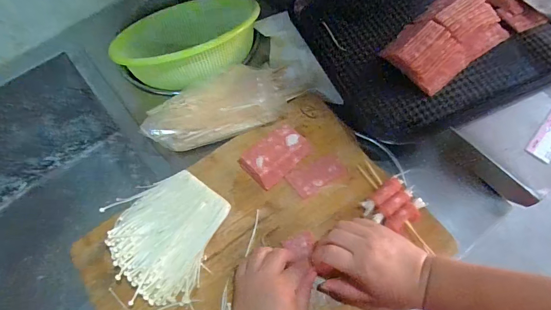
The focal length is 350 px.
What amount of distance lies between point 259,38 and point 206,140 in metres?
0.21

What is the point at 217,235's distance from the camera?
44.6 centimetres

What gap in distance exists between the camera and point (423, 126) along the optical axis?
1.678 ft

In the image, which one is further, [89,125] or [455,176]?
[89,125]

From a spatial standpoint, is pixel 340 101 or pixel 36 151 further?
pixel 36 151

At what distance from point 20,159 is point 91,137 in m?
0.14

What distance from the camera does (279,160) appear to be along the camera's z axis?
1.516 feet

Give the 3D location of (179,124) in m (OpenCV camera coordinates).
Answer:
(-0.134, -0.042, 0.492)

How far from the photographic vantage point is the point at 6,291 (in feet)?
2.31

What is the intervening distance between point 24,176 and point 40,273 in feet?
0.70

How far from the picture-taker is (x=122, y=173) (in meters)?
0.81

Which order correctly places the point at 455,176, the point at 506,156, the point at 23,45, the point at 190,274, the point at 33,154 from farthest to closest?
1. the point at 33,154
2. the point at 23,45
3. the point at 455,176
4. the point at 506,156
5. the point at 190,274

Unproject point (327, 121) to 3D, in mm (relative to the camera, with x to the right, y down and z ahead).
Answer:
(77, -49, 522)

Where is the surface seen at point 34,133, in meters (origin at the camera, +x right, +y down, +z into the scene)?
(-0.501, -0.045, 0.732)

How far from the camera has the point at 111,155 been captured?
806mm

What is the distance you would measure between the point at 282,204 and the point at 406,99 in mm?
246

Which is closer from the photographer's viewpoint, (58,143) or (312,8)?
(312,8)

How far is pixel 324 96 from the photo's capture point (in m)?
0.53

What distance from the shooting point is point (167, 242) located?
41.1cm

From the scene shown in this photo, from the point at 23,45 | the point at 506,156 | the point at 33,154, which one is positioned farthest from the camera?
the point at 33,154

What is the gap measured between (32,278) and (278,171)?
598 millimetres

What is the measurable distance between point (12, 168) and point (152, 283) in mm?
557

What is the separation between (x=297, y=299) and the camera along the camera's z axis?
36.6cm
